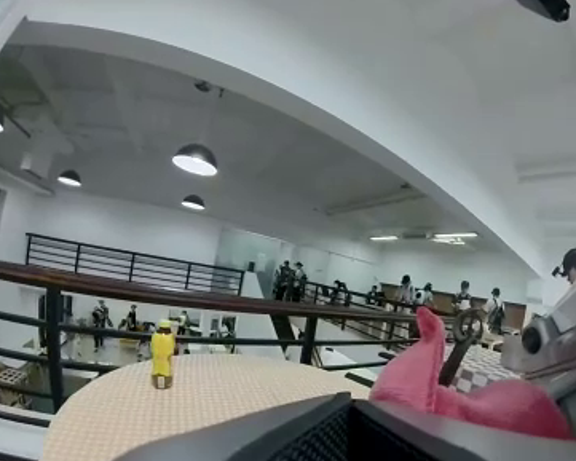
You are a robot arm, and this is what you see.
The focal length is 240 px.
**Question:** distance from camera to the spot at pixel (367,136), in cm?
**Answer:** Roughly 165.7 cm from the viewpoint.

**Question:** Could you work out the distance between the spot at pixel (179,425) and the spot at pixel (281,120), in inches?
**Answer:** Estimated: 175.1 in.

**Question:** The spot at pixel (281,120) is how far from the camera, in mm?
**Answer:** Depth: 4235 mm.

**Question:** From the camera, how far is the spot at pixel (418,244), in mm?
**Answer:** Somewhere near 6716 mm.

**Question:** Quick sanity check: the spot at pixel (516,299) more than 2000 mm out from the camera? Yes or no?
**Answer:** Yes.

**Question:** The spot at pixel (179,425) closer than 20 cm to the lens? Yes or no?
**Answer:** No.

